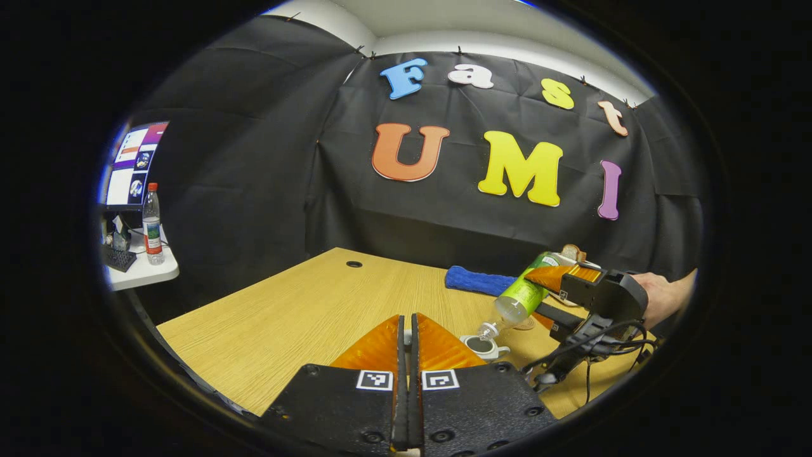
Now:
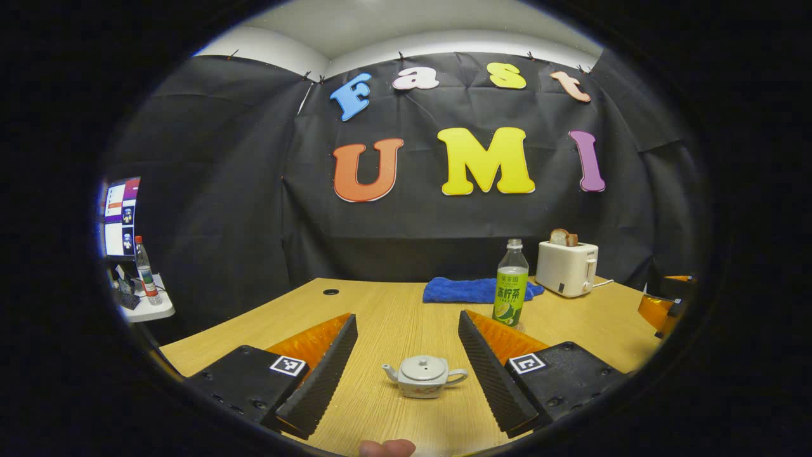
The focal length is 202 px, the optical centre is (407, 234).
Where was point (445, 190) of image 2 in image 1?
[480, 187]
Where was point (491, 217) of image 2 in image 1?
[516, 221]
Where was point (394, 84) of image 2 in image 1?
[449, 75]
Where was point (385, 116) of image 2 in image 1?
[435, 104]
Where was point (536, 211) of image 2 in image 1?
[555, 224]
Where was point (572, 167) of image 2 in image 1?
[595, 193]
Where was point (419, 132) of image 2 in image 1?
[466, 127]
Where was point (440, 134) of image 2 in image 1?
[487, 134]
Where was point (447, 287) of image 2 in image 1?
[467, 277]
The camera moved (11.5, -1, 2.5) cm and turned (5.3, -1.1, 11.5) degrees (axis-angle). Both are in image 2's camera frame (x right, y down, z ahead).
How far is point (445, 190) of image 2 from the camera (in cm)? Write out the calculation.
In image 1: (480, 187)
Lens distortion: too large to triangulate
Depth ≈ 68.9 cm
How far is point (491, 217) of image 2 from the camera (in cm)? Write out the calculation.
In image 1: (516, 221)
Lens distortion: too large to triangulate
Depth ≈ 64.8 cm
